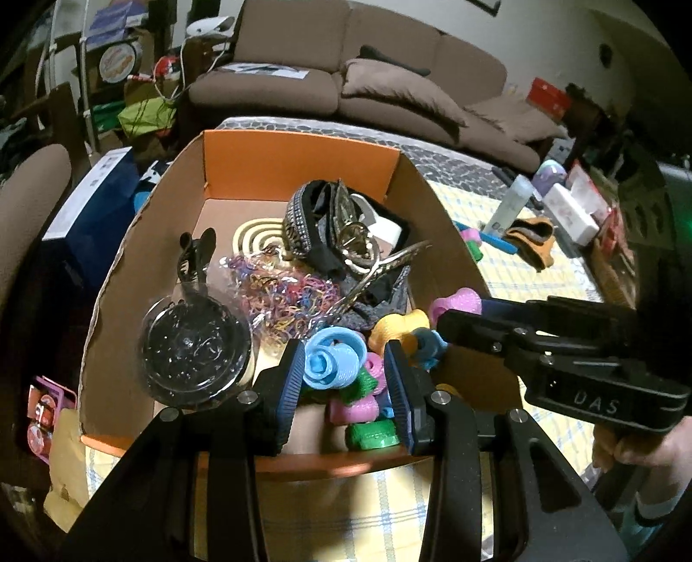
The blue hair roller @ column 335, row 360 lies at roughly 12.1 centimeters from the camera.
The distance between the lens and the cardboard box @ column 130, row 276 is 13.2 centimeters.
The scene depth at pixel column 117, row 268 is 11.7 centimeters.
The z-distance from the camera to pixel column 349, row 77 is 81.9 centimeters.
Between pixel column 165, row 224 and pixel column 409, row 147, the nearer to the camera turns out to be pixel column 165, row 224.
Pixel column 289, row 398 appears at a camera distance of 8.7 centimeters.
The distance between the camera and pixel column 261, row 266 comes out to 20.4 centimeters.
The depth of pixel column 329, row 317 is 19.2 centimeters.
